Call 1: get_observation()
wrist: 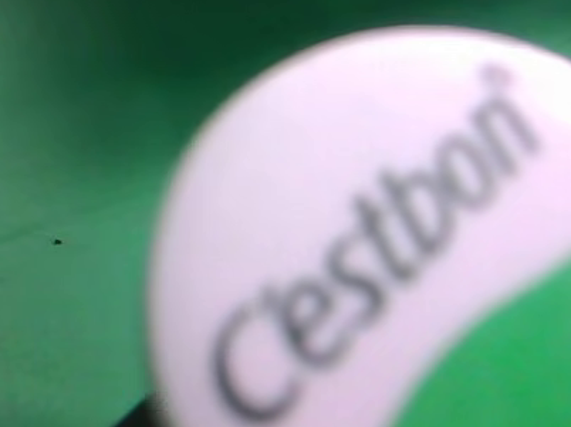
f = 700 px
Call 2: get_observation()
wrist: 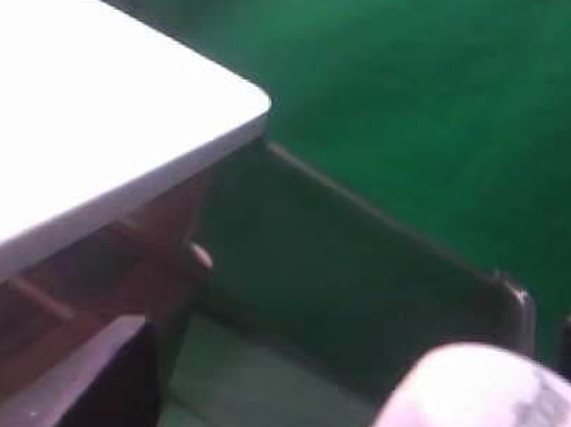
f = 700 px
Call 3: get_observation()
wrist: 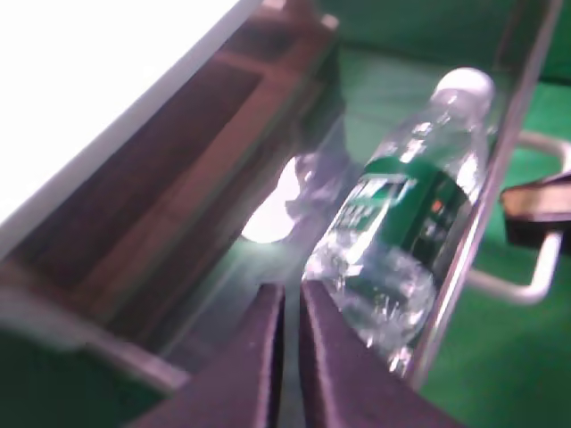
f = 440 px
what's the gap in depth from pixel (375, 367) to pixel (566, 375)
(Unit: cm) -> Roughly 30.5cm.
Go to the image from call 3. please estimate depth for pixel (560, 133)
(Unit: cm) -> 52.1cm or so.
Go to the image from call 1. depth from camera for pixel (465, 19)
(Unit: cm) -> Approximately 41.5cm.
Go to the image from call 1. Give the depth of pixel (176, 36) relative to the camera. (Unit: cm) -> I'd say 42.6cm.
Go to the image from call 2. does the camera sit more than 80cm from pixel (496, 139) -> Nope
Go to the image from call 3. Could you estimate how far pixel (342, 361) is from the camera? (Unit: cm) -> Roughly 8.0cm from the viewpoint.
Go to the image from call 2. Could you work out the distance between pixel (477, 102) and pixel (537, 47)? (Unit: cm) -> Close to 5.7cm.
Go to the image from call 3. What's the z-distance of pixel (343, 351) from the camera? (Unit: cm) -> Somewhere near 8.3cm.
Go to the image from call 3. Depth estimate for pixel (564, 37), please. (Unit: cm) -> I'd say 49.9cm.
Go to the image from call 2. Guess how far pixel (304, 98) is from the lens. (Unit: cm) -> It's about 55.8cm away.
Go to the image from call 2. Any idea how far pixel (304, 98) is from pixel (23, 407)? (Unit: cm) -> Close to 48.3cm.
